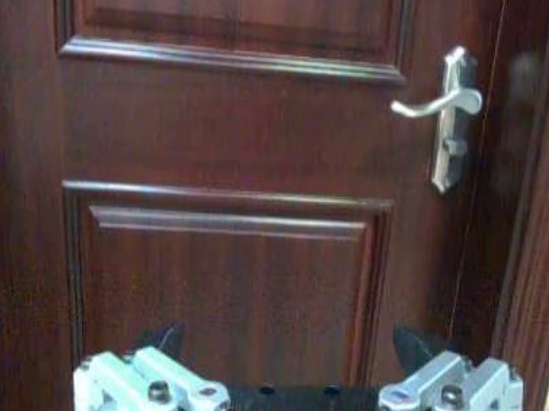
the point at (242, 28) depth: 550 millimetres.
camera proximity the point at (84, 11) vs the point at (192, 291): The point at (84, 11).
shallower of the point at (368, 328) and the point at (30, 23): The point at (30, 23).
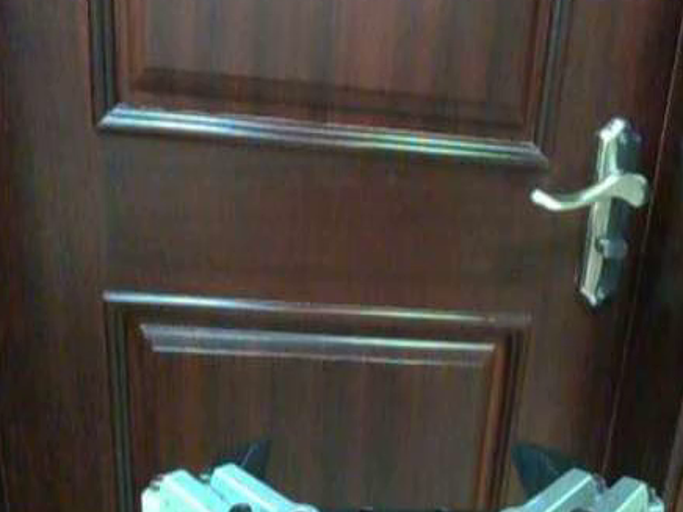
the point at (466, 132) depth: 510 millimetres.
